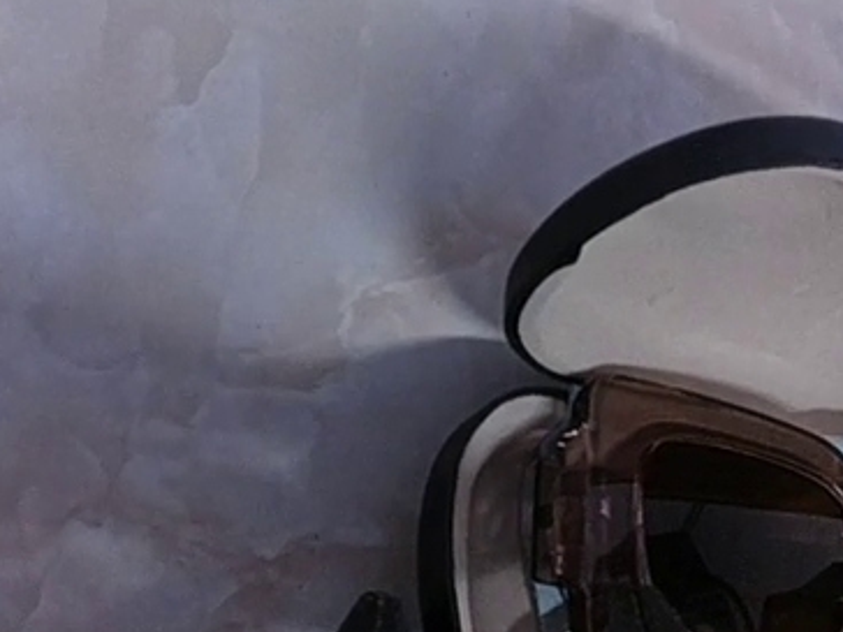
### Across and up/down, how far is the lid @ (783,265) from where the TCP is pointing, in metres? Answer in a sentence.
The in-plane displacement between the gripper axis and the lid @ (783,265) amounts to 0.037 meters to the right and 0.035 meters up.

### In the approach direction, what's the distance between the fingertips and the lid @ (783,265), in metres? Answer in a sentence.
The fingertips would come level with the lid @ (783,265) after a forward move of 0.030 meters.

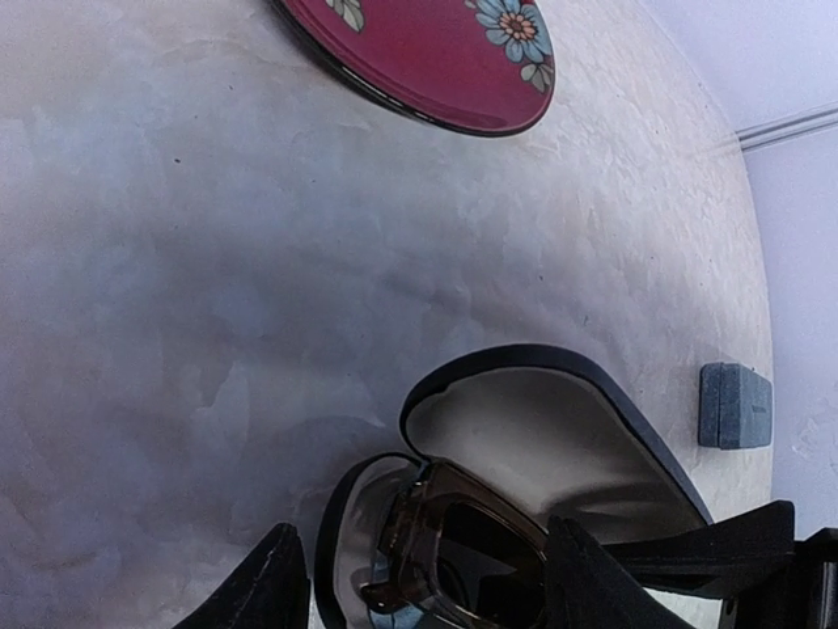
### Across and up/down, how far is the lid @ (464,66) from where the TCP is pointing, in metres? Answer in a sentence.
The in-plane displacement between the gripper axis and the lid @ (464,66) amounts to 0.018 meters to the right and 0.104 meters up.

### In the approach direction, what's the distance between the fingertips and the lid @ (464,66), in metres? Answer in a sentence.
The fingertips would come level with the lid @ (464,66) after a forward move of 0.142 meters.

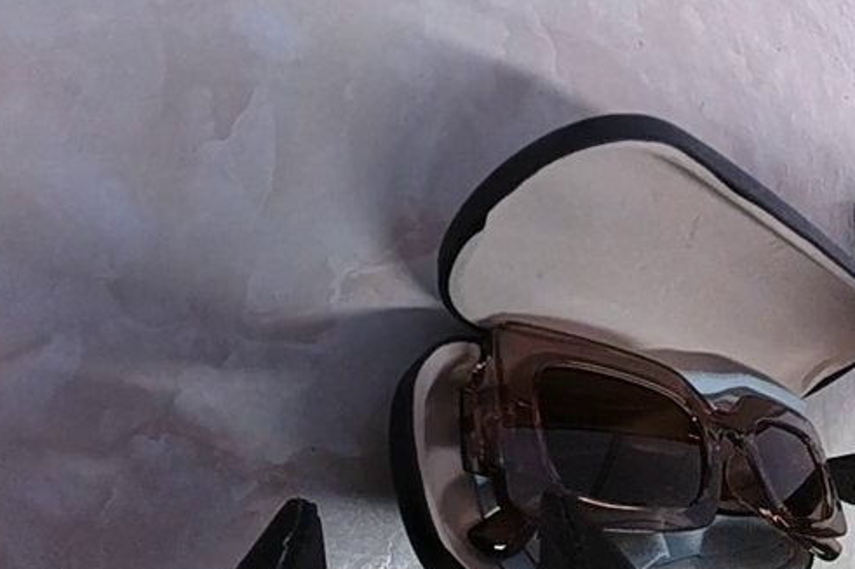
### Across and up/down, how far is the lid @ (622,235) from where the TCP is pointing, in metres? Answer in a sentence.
The in-plane displacement between the gripper axis and the lid @ (622,235) amounts to 0.040 meters to the right and 0.030 meters up.

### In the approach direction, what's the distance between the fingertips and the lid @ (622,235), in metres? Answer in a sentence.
The fingertips would come level with the lid @ (622,235) after a forward move of 0.048 meters.

